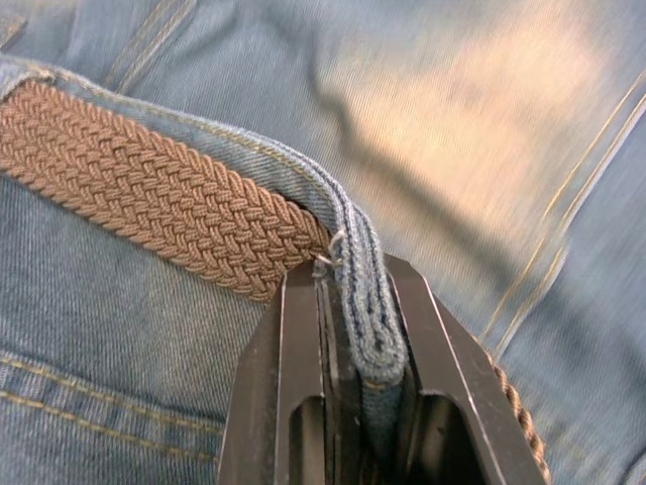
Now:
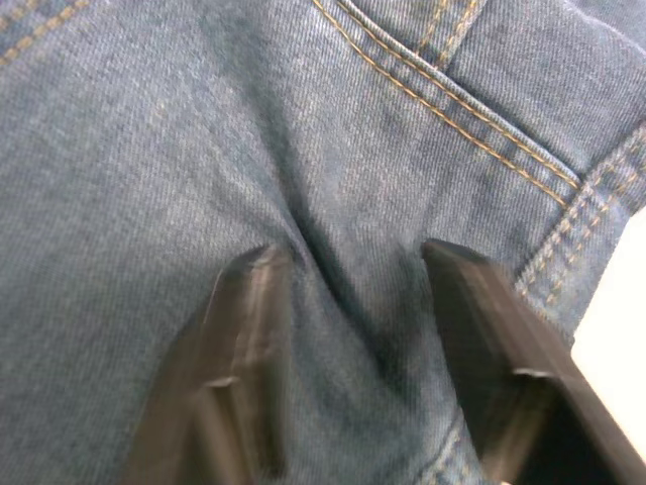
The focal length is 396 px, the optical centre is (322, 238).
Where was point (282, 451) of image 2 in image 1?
out of view
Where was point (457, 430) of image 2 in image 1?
out of view
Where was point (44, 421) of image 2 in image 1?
out of view
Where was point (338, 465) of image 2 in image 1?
out of view
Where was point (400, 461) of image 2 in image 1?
out of view
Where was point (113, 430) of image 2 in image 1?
out of view
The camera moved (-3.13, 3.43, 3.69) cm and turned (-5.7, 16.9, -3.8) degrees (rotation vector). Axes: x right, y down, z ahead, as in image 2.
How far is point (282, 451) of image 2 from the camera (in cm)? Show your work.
Match in image 1: out of view, so can't triangulate
Depth by eye ≈ 7.0 cm
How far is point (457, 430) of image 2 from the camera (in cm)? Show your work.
Match in image 1: out of view, so can't triangulate
Depth by eye ≈ 9.1 cm
